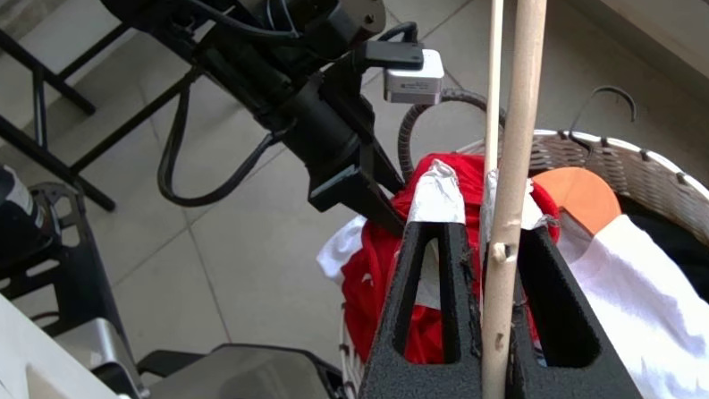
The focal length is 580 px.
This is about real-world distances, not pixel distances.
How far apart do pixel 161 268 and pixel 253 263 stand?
241mm

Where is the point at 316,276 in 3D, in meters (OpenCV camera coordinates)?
(-0.064, 0.135, 1.034)

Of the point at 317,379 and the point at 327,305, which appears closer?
the point at 317,379

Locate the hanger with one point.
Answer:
(513, 109)

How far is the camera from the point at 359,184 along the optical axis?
0.414 metres

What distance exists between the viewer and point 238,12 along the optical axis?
370mm

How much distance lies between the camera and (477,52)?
107.7 centimetres

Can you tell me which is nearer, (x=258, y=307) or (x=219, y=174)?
(x=258, y=307)

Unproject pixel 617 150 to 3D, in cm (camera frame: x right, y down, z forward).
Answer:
(23.5, -4.4, 49.6)

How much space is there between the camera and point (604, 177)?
0.526m

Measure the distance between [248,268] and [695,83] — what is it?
0.819m

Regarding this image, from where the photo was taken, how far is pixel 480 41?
1.085m

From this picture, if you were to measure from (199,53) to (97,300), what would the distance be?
20.13 inches

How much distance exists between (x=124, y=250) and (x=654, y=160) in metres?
1.152

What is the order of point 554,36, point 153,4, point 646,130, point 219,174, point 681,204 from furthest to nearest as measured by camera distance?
1. point 219,174
2. point 554,36
3. point 646,130
4. point 681,204
5. point 153,4

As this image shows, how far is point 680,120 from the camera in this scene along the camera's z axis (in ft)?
2.683

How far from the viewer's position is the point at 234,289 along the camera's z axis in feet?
3.650

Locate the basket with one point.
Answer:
(651, 170)

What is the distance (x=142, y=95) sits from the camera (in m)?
1.556
